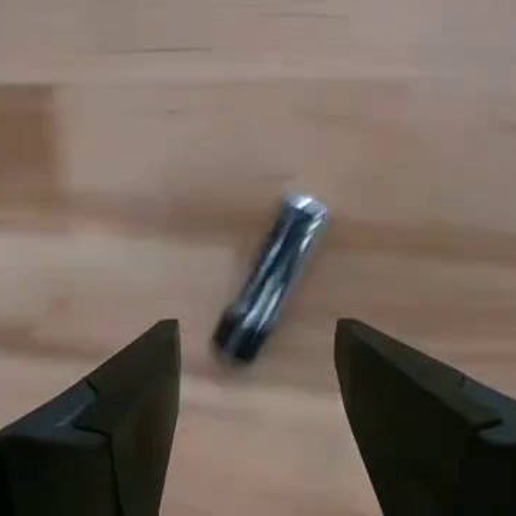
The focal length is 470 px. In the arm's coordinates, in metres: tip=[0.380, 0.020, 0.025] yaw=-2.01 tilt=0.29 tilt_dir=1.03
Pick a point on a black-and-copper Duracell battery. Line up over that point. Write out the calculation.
Black-and-copper Duracell battery: at (251, 314)
Going straight down, the gripper lands at: (281, 299)
Gap right in the image ~ -0.008 m
Gap up in the image ~ -0.005 m
Image right, in the arm's axes = (cos(yaw), sin(yaw)) = (cos(-2.01), sin(-2.01)) = (-0.425, -0.905)
Image up, in the arm's axes = (-sin(yaw), cos(yaw)) = (0.905, -0.425)
Move = gap right * image right + gap up * image up = -0.008 * (-0.425, -0.905) + (-0.005) * (0.905, -0.425) = (-0.001, 0.009) m
Target = tip + move = (0.380, 0.020) + (-0.001, 0.009) = (0.379, 0.029) m
Length of the move = sqrt((-0.001)**2 + 0.009**2) = 0.009 m
Lined up before the move (within 0.02 m)? 0.009 < 0.02, so yes
